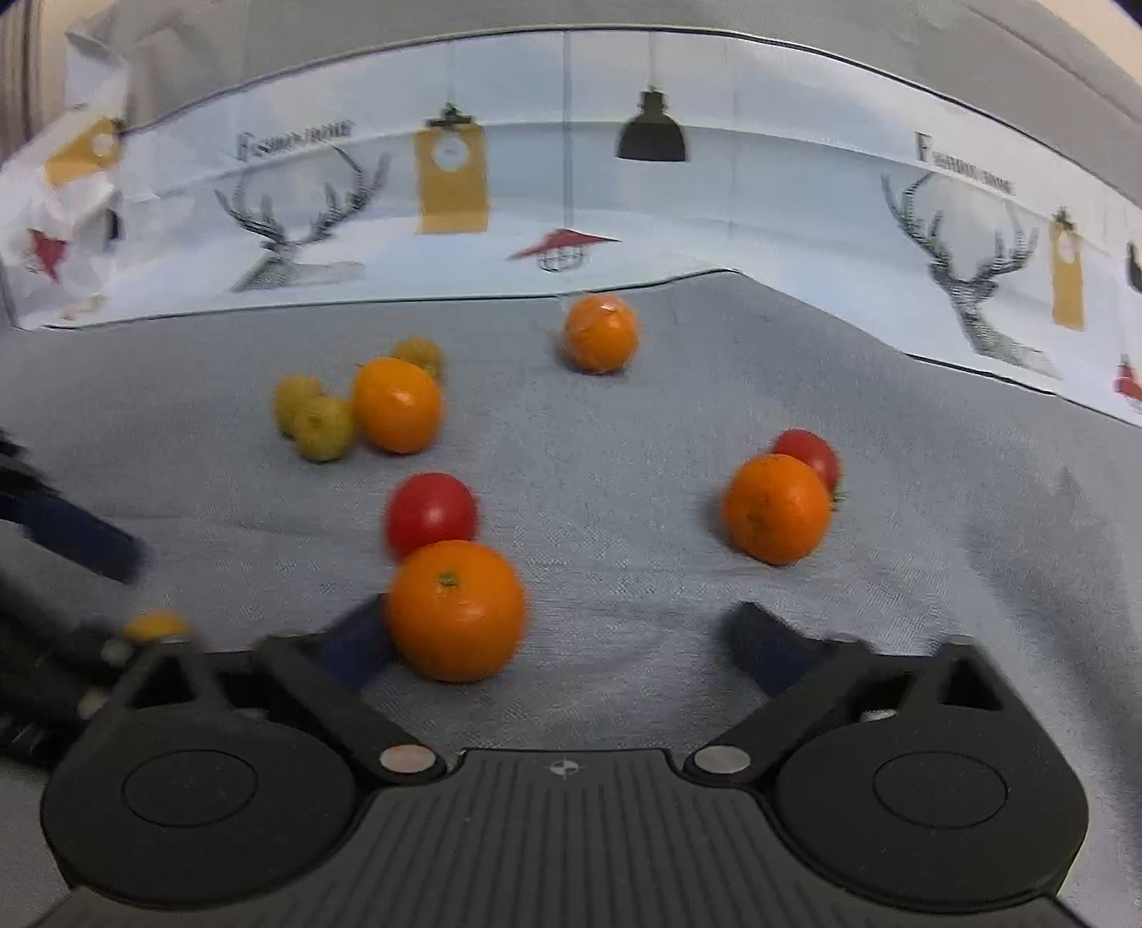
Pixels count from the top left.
> From the camera's view, compared with the grey cloth at (989, 517), is the orange at (454, 604) right or left?
(a) right (b) left
(b)
> Is the orange at (454, 604) too wide for gripper fingers that max out at 2.1 cm?
(a) Yes (b) No
(a)
